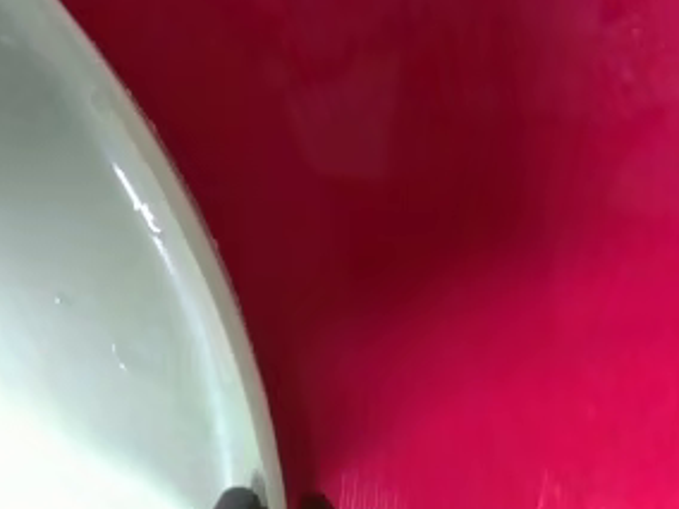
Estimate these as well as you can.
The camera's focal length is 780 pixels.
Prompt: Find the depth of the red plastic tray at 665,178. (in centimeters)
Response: about 8.5 centimeters

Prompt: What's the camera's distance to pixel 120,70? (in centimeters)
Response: about 9.0 centimeters

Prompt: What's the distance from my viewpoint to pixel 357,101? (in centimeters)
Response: about 8.6 centimeters

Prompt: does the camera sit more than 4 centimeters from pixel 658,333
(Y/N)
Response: Y

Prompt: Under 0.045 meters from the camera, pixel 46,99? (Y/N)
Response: N

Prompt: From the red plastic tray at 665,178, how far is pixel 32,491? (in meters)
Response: about 0.090 meters

